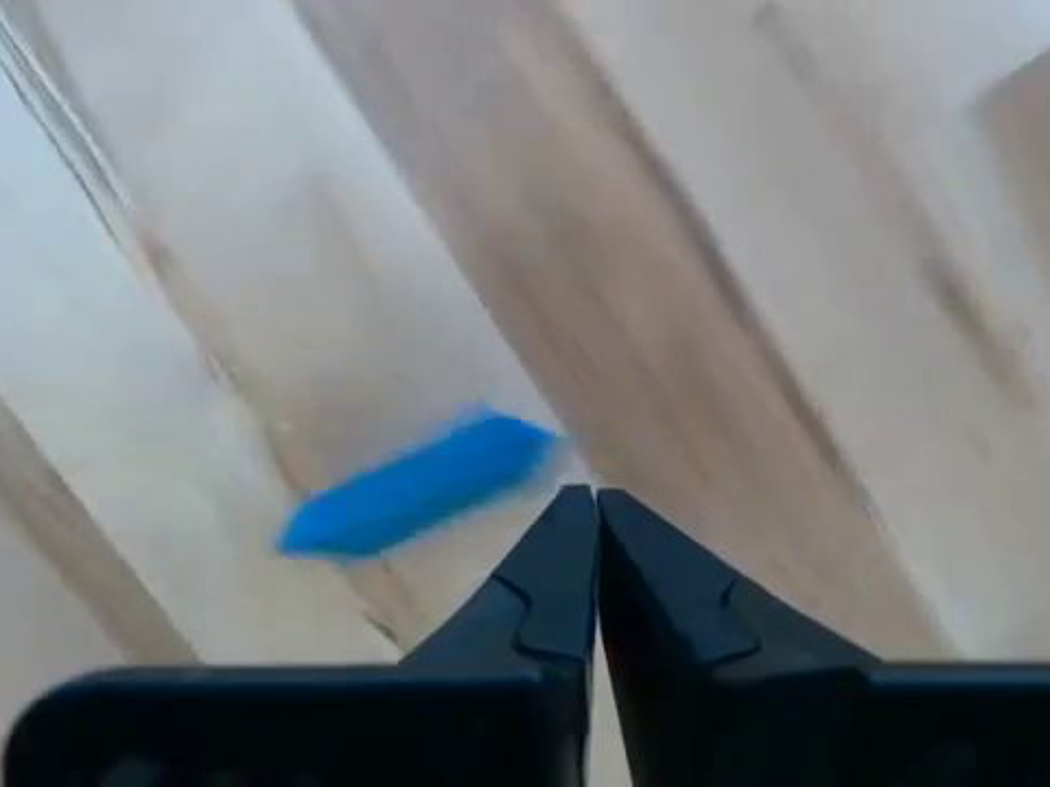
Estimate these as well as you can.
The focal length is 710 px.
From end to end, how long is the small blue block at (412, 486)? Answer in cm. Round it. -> It comes to about 6 cm.
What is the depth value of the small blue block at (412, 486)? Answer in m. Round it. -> 0.14 m.
